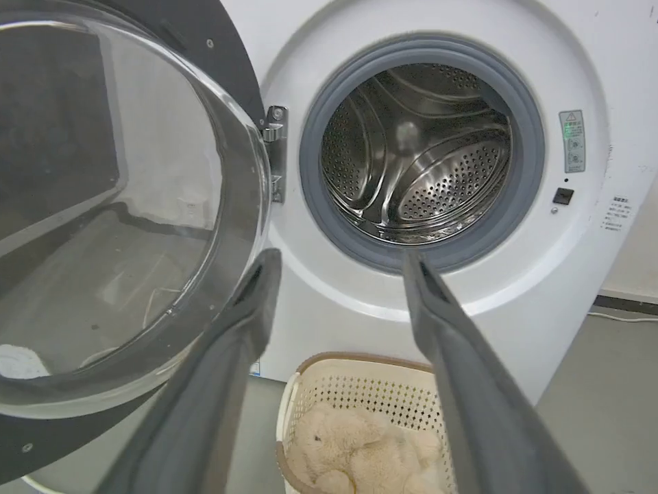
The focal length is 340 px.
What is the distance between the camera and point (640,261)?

Approximately 0.961 m

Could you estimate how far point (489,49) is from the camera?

Approximately 0.383 m

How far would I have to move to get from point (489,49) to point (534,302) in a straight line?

Approximately 0.367 m

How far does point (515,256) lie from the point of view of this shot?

Approximately 0.490 m

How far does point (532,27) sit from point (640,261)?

Approximately 0.997 m

